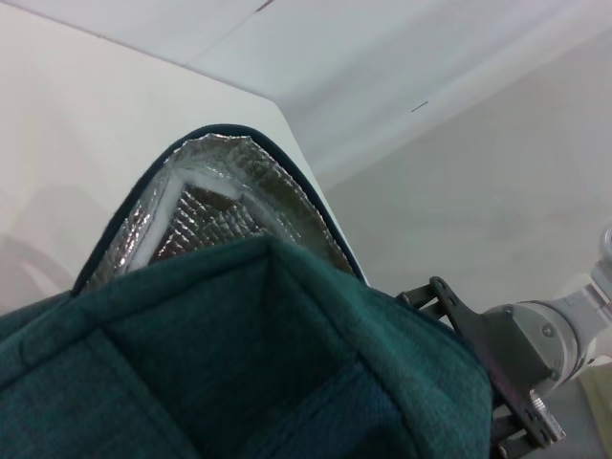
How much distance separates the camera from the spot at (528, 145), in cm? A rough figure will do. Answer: About 147 cm from the camera.
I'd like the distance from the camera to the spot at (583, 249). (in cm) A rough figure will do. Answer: About 148 cm from the camera.
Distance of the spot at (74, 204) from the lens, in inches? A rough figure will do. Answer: I'd say 15 in.
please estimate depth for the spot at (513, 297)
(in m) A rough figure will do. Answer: It's roughly 1.54 m from the lens.
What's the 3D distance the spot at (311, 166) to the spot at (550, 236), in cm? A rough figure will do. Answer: It's about 65 cm.
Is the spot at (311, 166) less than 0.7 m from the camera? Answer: no
